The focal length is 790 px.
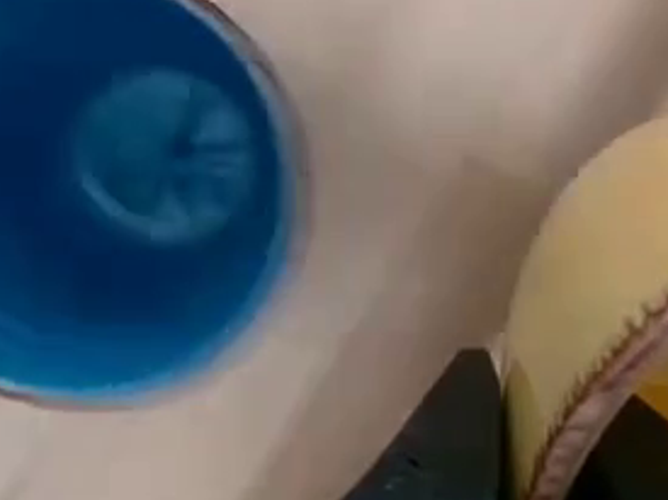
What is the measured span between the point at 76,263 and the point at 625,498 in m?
0.185

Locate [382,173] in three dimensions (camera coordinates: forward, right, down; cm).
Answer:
(25.3, 1.6, -2.4)

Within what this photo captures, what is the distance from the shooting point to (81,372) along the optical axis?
0.164 m

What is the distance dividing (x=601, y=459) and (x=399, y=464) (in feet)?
0.060

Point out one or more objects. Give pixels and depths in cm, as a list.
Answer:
- blue mug [64, 173]: 23.7 cm

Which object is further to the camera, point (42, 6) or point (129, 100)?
point (129, 100)

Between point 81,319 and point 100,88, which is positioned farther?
point 100,88

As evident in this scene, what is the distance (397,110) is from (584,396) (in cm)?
19.1

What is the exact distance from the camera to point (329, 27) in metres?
0.245

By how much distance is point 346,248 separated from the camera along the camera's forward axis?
0.844ft

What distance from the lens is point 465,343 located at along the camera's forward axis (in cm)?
26.3

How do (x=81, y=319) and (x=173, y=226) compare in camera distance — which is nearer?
(x=81, y=319)

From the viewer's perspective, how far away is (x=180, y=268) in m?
0.238

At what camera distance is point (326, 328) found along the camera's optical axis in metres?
0.262

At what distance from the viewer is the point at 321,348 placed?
26.3cm

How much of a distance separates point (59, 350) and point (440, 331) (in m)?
0.129

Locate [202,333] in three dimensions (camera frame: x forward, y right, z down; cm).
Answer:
(17.5, -2.8, 1.8)

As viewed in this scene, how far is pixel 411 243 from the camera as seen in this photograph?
25.7 centimetres
